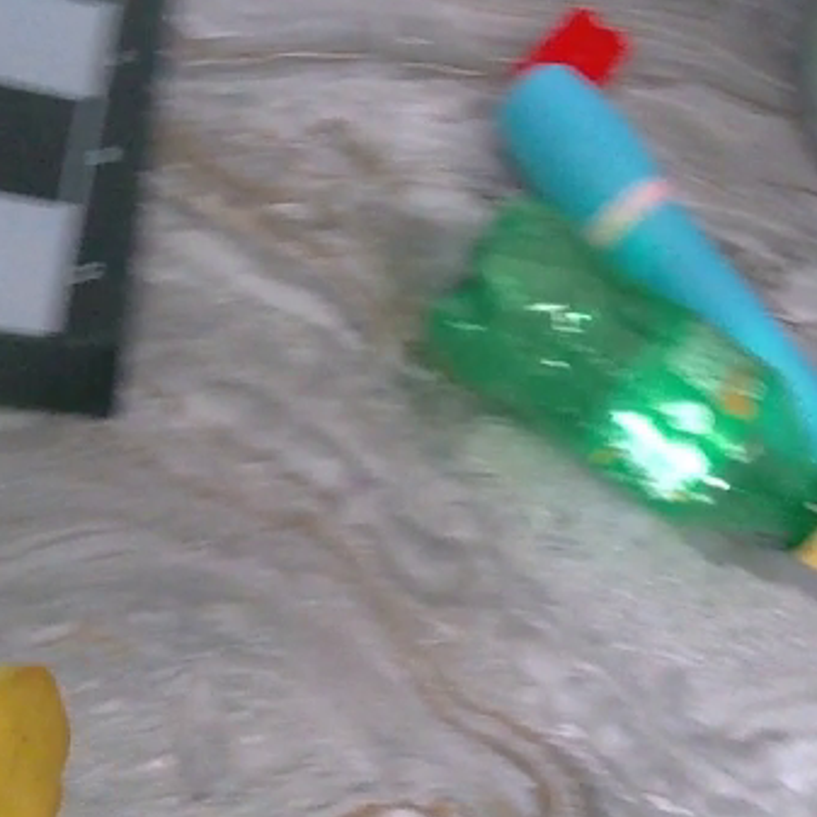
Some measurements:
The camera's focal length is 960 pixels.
If the photo is cropped starting at the upper edge, would the red cap at (585,42) be removed before the green bottle at (595,362)?
yes
Pulled directly away from the camera, would the green bottle at (595,362) lead the way ahead of the red cap at (585,42)?
no
If the two objects were slid sideways until they lined up along the camera's line of sight, which would be blocked from view, the red cap at (585,42) or the green bottle at (595,362)?
the red cap
